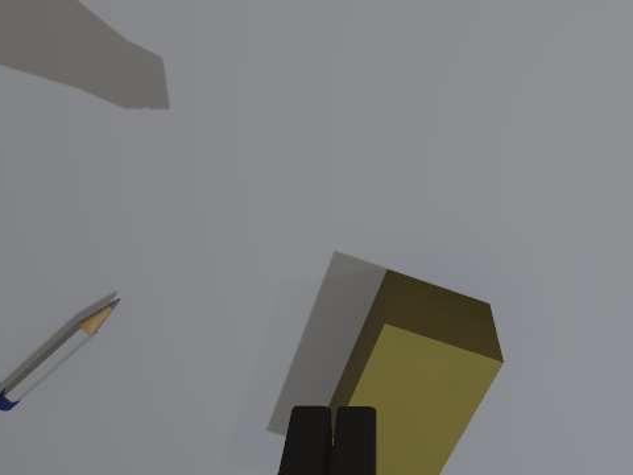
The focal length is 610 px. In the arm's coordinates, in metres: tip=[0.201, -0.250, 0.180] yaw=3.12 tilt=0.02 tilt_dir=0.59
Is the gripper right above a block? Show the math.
Block: pixel (420, 371)
Where the gripper would land: (370, 181)
Gap right in the image ≈ 0.021 m
Gap up in the image ≈ -0.063 m
Image right, in the arm's axes = (cos(yaw), sin(yaw)) = (cos(3.12), sin(3.12)) = (-1.000, 0.022)
Image up, in the arm's axes = (-sin(yaw), cos(yaw)) = (-0.022, -1.000)
Move = gap right * image right + gap up * image up = 0.021 * (-1.000, 0.022) + (-0.063) * (-0.022, -1.000) = (-0.020, 0.063) m
Target = tip + move = (0.201, -0.250) + (-0.020, 0.063) = (0.181, -0.187) m
Distance to move = sqrt((-0.020)^2 + 0.063^2) = 0.066 m
Lined up (within 0.02 m)? 0.066 >= 0.02, so no
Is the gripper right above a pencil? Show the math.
Pencil: pixel (52, 358)
Where the gripper would land: (370, 181)
Gap right in the image ≈ -0.147 m
Gap up in the image ≈ -0.085 m
Image right, in the arm's axes = (cos(yaw), sin(yaw)) = (cos(3.12), sin(3.12)) = (-1.000, 0.022)
Image up, in the arm's axes = (-sin(yaw), cos(yaw)) = (-0.022, -1.000)
Move = gap right * image right + gap up * image up = -0.147 * (-1.000, 0.022) + (-0.085) * (-0.022, -1.000) = (0.149, 0.082) m
Target = tip + move = (0.201, -0.250) + (0.149, 0.082) = (0.350, -0.168) m
Distance to move = sqrt(0.149^2 + 0.082^2) = 0.170 m
Lined up (within 0.02 m)? 0.170 >= 0.02, so no
